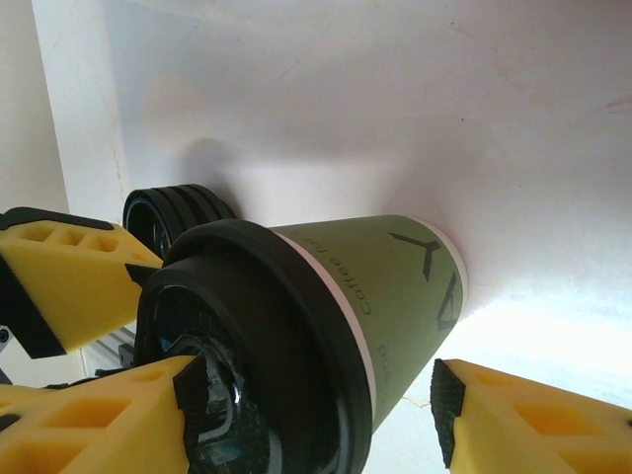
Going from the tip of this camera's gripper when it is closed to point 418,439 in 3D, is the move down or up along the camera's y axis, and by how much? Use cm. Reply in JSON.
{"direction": "down", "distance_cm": 7.7}

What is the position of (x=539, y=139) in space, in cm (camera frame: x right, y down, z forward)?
(8.5, -3.7, 14.5)

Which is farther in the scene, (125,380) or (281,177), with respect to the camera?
(281,177)

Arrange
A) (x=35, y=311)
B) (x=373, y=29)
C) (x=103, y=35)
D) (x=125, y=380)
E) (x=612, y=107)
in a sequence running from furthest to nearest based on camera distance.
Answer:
(x=103, y=35), (x=373, y=29), (x=35, y=311), (x=612, y=107), (x=125, y=380)

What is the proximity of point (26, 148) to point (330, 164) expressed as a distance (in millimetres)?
582

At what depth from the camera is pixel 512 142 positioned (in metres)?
0.15

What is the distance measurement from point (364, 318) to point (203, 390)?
43 millimetres

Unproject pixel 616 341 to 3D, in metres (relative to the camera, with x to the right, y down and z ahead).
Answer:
(0.110, 0.038, 0.140)

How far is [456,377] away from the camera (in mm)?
79

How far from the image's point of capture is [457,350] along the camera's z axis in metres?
0.18

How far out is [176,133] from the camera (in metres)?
0.32

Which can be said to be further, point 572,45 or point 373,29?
point 373,29

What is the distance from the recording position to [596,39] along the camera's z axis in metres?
0.13

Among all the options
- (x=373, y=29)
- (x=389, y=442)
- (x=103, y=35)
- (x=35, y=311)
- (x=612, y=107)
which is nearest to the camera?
(x=612, y=107)

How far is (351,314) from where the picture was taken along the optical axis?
0.309ft

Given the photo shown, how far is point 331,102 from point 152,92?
0.662 feet

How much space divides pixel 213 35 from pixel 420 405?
0.872 feet

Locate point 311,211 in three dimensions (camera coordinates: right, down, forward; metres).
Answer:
(-0.002, -0.015, 0.232)

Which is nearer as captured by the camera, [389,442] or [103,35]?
[389,442]

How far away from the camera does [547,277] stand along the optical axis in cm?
15.2

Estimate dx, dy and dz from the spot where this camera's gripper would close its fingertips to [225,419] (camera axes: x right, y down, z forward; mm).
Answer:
(-23, 11, 1)

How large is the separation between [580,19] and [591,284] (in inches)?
3.67

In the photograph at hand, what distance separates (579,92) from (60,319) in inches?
8.35

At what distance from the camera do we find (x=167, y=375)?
0.08 meters

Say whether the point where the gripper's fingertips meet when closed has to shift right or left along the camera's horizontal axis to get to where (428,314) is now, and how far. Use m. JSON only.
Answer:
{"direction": "right", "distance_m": 0.037}

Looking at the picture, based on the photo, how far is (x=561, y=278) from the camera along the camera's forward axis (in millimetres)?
149

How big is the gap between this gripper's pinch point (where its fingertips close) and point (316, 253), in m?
0.03
